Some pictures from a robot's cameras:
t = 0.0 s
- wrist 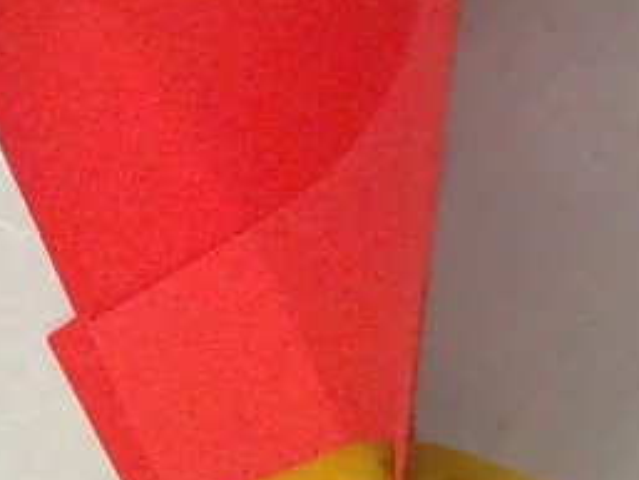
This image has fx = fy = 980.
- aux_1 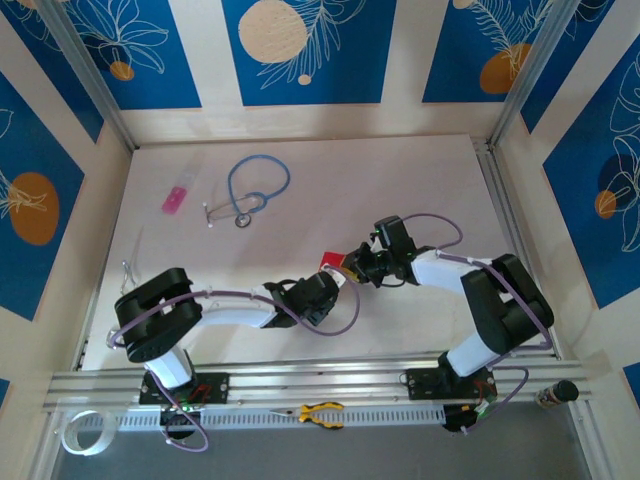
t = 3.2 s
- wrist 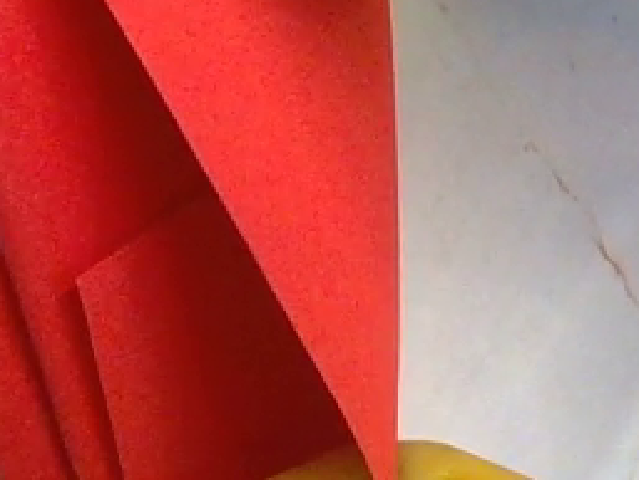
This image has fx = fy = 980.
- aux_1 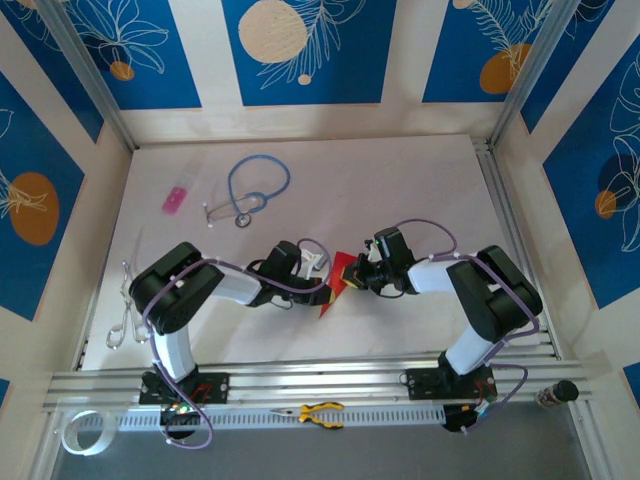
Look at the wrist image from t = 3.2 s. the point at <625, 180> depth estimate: 14.9 centimetres
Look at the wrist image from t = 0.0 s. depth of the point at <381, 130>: 11.2 centimetres
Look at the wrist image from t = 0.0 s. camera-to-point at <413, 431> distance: 11.0 centimetres
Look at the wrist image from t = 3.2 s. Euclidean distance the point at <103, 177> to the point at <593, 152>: 8.6 centimetres
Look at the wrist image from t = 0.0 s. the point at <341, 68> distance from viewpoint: 11.4 centimetres
